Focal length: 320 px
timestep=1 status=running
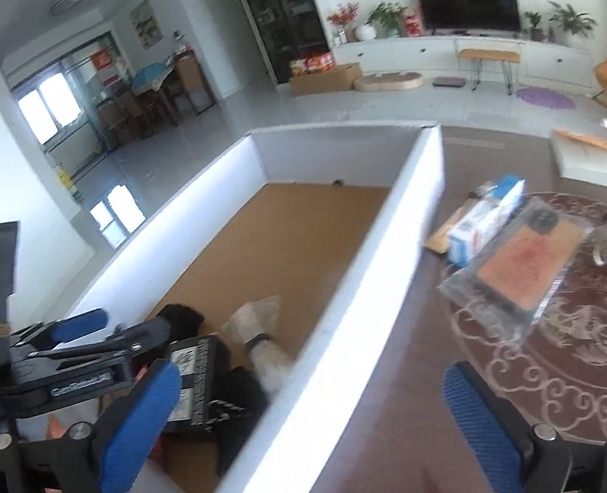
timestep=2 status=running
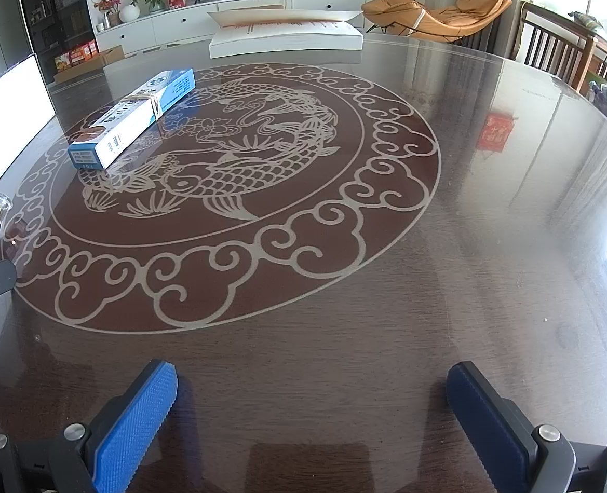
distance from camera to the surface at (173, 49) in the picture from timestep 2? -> Looks like 17.7 inches.
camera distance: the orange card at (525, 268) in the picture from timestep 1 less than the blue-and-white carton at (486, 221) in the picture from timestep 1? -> Yep.
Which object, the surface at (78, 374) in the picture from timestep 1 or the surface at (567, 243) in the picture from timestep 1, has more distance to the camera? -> The surface at (567, 243) in the picture from timestep 1.
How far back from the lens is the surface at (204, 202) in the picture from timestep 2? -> Approximately 7.2 inches.
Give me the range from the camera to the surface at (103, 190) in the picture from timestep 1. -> Estimated at 125.1 inches.
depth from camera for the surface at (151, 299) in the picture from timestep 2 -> Roughly 5.5 inches.
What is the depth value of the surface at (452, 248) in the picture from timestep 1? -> It's about 11.8 inches away.
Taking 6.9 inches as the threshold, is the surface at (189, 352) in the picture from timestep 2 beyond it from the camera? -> Nope.
